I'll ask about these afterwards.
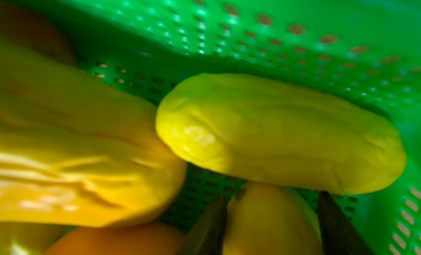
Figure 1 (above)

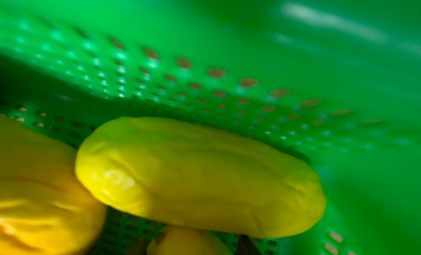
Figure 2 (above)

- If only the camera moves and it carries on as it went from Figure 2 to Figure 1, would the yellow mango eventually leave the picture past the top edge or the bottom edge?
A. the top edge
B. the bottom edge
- A
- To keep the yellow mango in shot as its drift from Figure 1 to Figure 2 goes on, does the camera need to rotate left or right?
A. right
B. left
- B
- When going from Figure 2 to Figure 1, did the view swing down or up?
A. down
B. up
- A
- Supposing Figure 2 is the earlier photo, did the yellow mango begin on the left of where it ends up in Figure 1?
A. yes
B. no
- A
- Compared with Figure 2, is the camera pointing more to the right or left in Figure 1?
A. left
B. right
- A
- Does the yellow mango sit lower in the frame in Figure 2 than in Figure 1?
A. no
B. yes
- B
